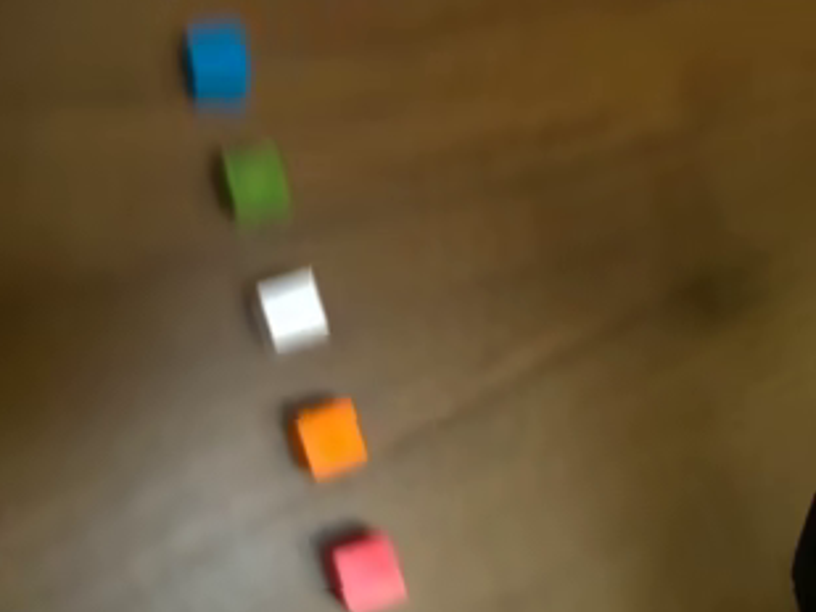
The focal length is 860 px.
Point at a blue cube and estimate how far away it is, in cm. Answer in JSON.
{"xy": [220, 64], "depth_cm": 40.6}
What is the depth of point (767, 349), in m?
0.500
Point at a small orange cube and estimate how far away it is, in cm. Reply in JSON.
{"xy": [326, 426], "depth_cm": 38.3}
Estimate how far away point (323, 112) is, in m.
0.446
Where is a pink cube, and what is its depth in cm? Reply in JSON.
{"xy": [368, 579], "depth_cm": 37.5}
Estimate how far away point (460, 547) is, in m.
0.414
